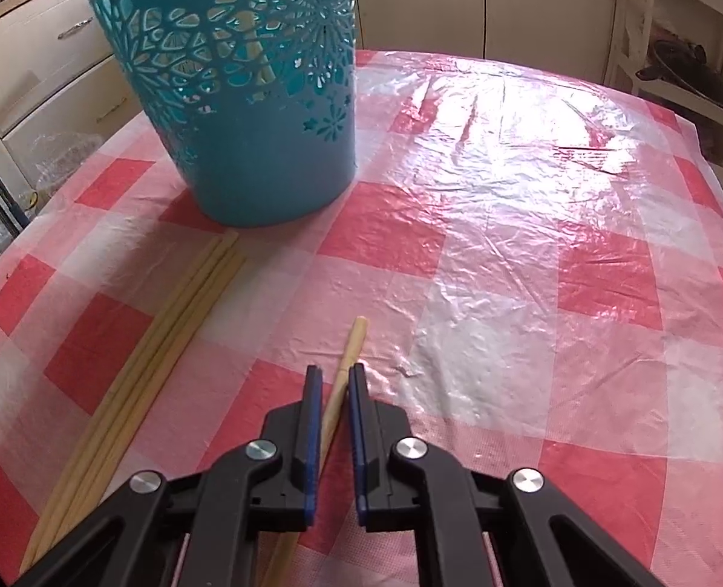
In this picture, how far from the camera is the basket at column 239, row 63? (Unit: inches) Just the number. 4.4
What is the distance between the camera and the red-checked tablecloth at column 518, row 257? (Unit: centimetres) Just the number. 15.8
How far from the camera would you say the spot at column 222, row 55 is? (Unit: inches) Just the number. 4.1
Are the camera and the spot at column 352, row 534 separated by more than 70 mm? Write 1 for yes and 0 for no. 1
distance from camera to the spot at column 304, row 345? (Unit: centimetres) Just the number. 14.2
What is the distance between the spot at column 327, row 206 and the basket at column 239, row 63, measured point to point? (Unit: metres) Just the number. 0.092
